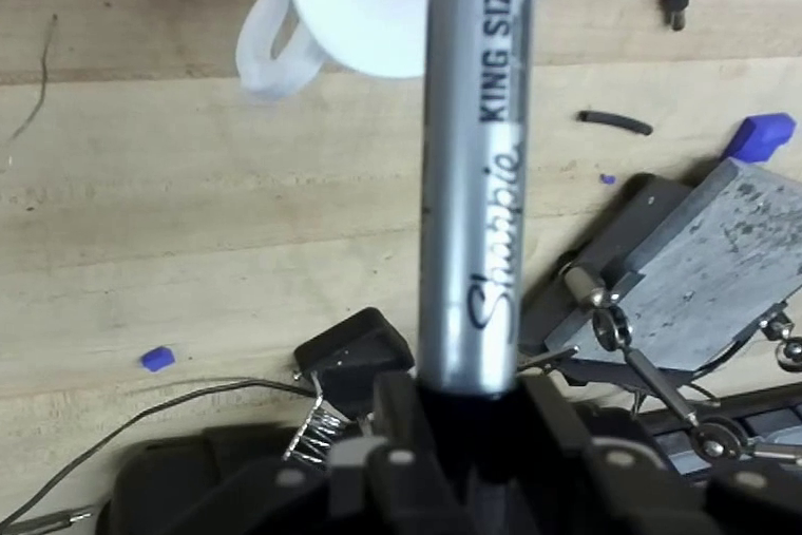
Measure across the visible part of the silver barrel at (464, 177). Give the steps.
Physical size ≈ 2.0 cm
Edges: (423, 176), (523, 180)
Apparent size = √((523 − 423)² + (180 − 176)²) = 100 px
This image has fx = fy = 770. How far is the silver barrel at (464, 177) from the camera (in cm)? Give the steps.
Distance from the camera = focal length × physical size / apparent size = 770 × 2.0 / 100 = 15.4 cm
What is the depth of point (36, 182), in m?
0.30
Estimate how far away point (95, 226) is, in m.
0.33
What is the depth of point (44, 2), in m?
0.25
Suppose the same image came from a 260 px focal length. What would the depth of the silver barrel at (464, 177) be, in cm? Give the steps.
Distance from the camera = focal length × physical size / apparent size = 260 × 2.0 / 100 = 5.2 cm
